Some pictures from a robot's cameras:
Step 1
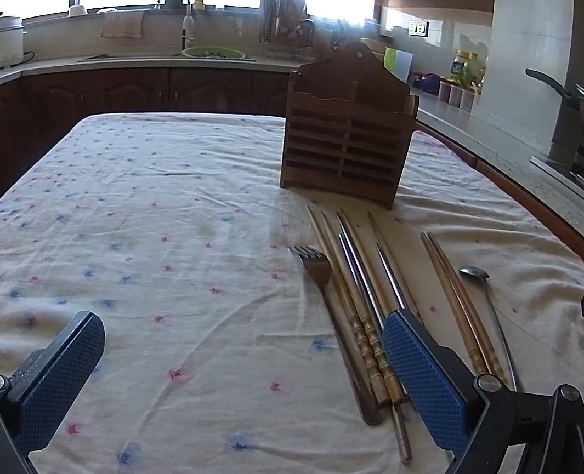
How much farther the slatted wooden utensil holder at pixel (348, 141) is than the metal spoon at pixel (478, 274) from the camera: 65 mm.
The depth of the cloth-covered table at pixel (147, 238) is 274 mm.
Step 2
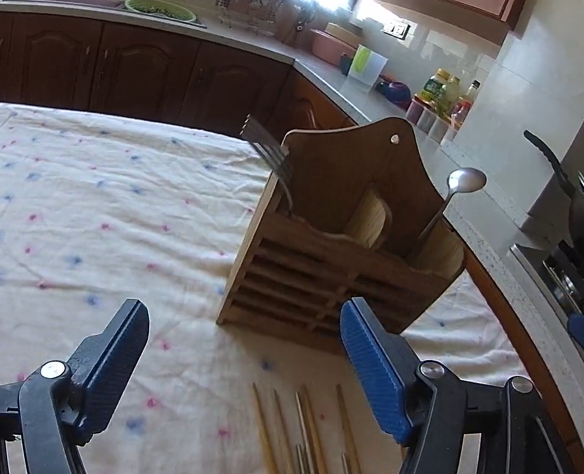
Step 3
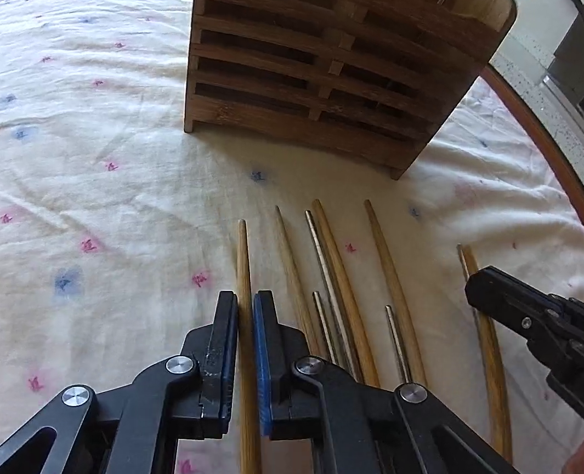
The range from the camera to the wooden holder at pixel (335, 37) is 131 mm.
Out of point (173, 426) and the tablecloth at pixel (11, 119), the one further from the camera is the tablecloth at pixel (11, 119).
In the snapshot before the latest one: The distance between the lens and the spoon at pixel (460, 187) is 252 mm.
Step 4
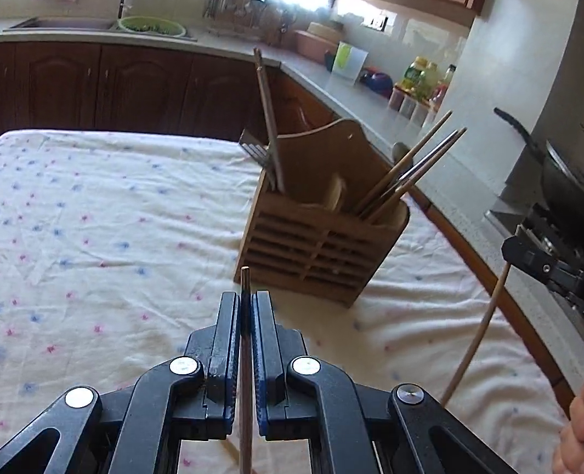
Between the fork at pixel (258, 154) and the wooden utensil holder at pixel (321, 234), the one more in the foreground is the fork.
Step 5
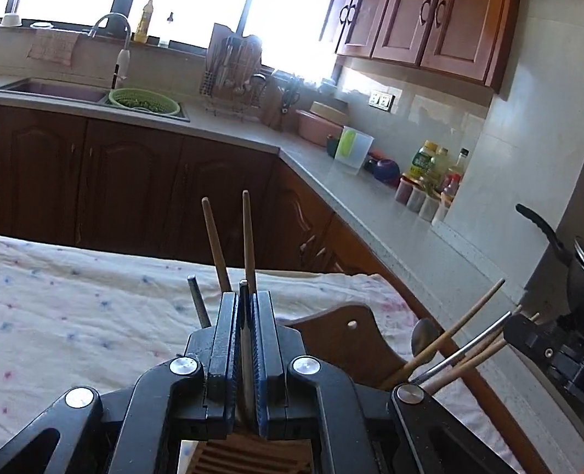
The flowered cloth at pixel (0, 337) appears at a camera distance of 238 mm.
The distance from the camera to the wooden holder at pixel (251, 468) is 195 mm.
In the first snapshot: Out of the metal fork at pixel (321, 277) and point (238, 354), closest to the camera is point (238, 354).
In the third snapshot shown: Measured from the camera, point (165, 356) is 117 mm away.
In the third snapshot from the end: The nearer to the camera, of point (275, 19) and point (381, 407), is point (381, 407).
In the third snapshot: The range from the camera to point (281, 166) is 184 mm.
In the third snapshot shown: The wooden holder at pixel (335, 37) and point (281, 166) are 77 mm apart.
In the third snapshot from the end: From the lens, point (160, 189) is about 152 mm away.
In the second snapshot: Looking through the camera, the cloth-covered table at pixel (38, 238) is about 223 mm away.
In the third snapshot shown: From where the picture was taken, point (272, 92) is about 157 mm away.
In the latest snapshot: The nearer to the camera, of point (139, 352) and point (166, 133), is point (139, 352).
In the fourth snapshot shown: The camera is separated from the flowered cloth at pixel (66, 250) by 294 mm.
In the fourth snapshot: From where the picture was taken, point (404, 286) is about 449 mm away.
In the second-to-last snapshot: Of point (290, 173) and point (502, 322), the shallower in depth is point (290, 173).
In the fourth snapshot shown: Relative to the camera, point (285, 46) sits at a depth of 1563 mm.
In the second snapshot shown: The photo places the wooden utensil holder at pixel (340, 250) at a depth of 207 mm.
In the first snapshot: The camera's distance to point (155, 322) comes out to 201 mm.
